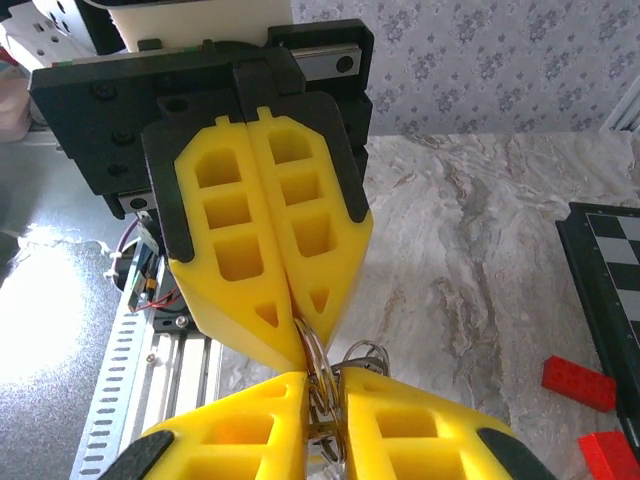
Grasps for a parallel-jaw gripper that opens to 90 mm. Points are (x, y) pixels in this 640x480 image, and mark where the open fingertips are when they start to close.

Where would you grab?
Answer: [[566, 414], [582, 360]]

